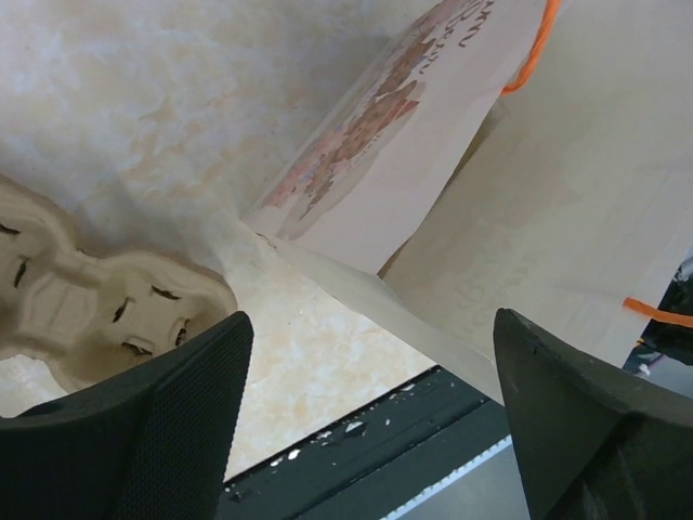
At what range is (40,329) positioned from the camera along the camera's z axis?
0.291m

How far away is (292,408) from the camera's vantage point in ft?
1.410

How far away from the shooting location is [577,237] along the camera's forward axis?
0.248 meters

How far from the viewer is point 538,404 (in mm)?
105

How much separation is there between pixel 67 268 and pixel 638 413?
31.2 centimetres

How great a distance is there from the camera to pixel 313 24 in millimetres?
388

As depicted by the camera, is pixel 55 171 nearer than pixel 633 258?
No

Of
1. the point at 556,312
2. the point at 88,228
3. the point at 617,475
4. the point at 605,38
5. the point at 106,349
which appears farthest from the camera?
the point at 88,228

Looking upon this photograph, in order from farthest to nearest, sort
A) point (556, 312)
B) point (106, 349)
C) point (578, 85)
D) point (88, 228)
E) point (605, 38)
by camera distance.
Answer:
point (88, 228)
point (106, 349)
point (578, 85)
point (605, 38)
point (556, 312)

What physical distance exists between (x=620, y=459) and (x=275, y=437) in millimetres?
396

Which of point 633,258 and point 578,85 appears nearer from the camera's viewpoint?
point 633,258

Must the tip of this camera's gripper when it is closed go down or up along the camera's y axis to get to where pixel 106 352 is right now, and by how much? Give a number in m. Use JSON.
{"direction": "down", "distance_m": 0.044}

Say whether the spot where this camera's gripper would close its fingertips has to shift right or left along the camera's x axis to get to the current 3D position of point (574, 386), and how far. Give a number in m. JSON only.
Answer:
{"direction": "right", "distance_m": 0.035}

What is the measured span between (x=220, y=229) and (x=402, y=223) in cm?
26.9

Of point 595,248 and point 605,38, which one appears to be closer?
point 595,248

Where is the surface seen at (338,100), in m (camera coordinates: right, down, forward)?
(-0.006, -0.137, 0.402)

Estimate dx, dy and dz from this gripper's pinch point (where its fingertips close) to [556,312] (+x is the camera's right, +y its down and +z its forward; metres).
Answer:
(0.099, 0.008, 0.085)

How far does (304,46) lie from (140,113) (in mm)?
141

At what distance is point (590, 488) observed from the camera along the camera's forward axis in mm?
80

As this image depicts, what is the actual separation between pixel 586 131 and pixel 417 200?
0.649 feet

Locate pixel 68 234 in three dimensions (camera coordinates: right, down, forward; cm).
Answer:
(-16.6, -1.5, 28.8)

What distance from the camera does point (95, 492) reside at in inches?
2.63

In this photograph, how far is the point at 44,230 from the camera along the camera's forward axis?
287 mm

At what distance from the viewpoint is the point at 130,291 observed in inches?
13.28

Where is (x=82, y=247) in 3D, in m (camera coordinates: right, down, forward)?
(-0.164, -0.008, 0.300)

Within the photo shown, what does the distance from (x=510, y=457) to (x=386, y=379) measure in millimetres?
191

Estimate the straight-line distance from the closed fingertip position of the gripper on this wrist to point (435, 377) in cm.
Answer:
35.0
